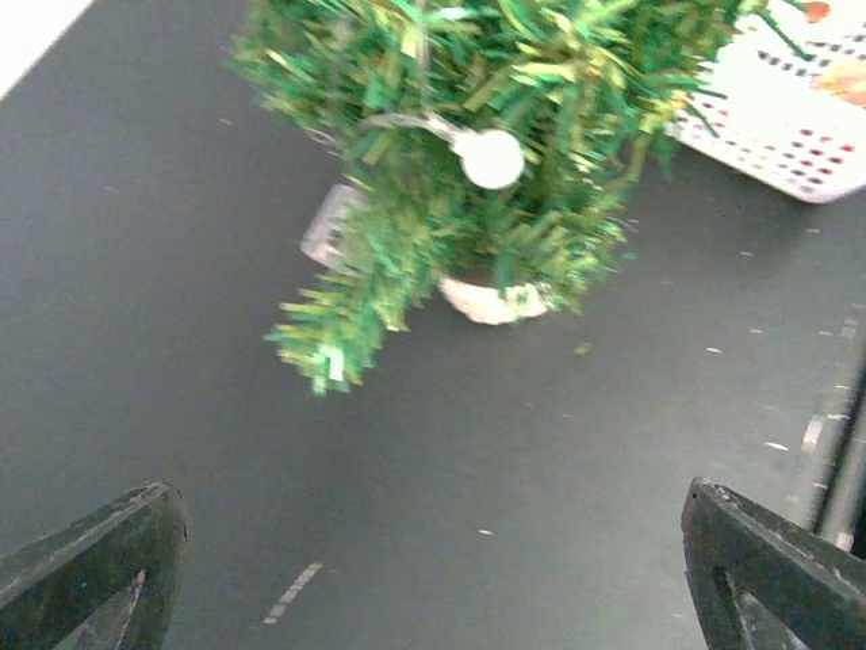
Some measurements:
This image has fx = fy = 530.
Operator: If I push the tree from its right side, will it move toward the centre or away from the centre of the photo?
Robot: toward the centre
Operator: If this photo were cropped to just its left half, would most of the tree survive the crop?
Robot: no
